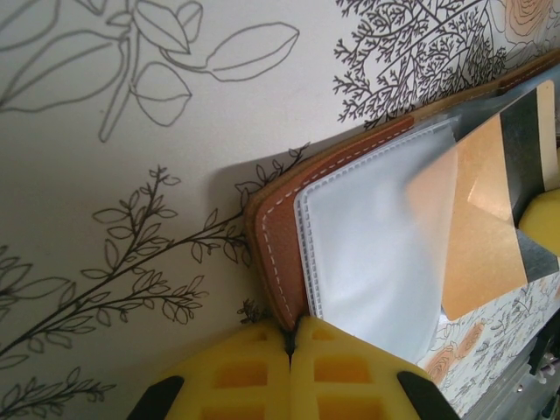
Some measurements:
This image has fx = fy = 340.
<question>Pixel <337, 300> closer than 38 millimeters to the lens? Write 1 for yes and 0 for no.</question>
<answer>0</answer>
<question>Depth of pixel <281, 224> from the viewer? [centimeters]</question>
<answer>About 7.1 centimeters.</answer>
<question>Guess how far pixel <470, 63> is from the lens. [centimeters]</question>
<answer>About 10.5 centimeters.</answer>
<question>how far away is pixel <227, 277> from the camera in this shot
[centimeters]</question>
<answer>About 7.8 centimeters.</answer>
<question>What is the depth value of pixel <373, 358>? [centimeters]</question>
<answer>About 6.8 centimeters.</answer>
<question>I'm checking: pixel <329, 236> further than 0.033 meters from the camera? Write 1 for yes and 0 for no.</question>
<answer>1</answer>
